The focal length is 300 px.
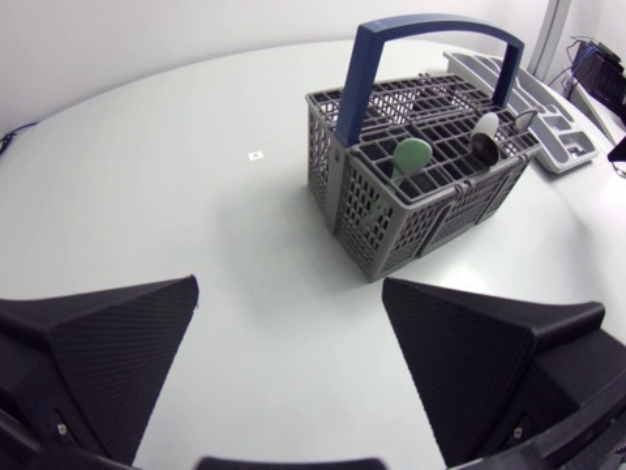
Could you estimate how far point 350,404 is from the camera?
21.6cm

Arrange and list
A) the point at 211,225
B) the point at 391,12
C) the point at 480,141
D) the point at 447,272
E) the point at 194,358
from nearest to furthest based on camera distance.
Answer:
the point at 480,141
the point at 194,358
the point at 447,272
the point at 211,225
the point at 391,12

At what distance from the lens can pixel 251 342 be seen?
0.793ft

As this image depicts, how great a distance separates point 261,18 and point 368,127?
53.4 cm

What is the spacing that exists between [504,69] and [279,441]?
41.3 centimetres

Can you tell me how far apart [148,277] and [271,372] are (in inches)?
6.18

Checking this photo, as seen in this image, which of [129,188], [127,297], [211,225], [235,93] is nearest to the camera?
[127,297]

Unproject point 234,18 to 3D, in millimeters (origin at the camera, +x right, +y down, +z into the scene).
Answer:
(-166, -473, 507)

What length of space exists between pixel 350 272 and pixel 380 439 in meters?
0.160

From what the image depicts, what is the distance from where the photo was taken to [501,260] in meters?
0.298

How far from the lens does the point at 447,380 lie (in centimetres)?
7.3

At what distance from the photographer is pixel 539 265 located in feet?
0.965

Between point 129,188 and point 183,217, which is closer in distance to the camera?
point 183,217

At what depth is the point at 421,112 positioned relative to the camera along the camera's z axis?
0.237 m

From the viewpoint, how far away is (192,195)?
12.98 inches

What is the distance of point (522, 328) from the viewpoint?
47 mm

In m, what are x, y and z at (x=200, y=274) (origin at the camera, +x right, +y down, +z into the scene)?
(-0.110, 0.040, 0.275)

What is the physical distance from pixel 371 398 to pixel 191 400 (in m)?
0.150

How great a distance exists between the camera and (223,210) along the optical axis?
0.319 metres

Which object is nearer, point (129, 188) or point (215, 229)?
point (215, 229)

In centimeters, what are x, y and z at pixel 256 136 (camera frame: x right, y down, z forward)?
(-7.9, -13.8, 39.4)

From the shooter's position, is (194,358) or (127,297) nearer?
(127,297)

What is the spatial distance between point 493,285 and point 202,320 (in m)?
0.301
